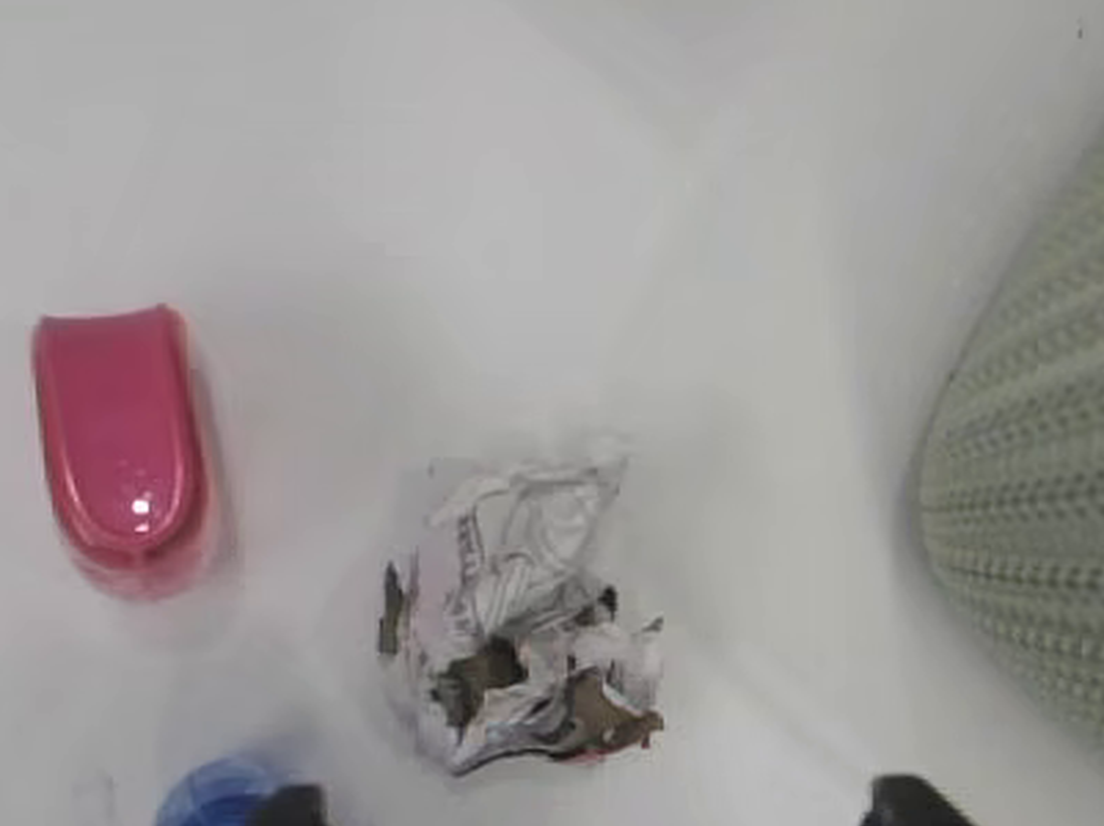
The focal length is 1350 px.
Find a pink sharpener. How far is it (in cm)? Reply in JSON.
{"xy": [125, 444], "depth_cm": 16.9}
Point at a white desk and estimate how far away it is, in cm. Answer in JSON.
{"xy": [48, 119], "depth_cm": 20.3}
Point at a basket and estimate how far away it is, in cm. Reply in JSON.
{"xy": [1091, 428], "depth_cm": 16.3}
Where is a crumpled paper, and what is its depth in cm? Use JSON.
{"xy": [521, 615], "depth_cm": 18.9}
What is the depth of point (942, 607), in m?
0.24
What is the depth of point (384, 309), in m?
0.21
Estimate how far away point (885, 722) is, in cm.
23.3
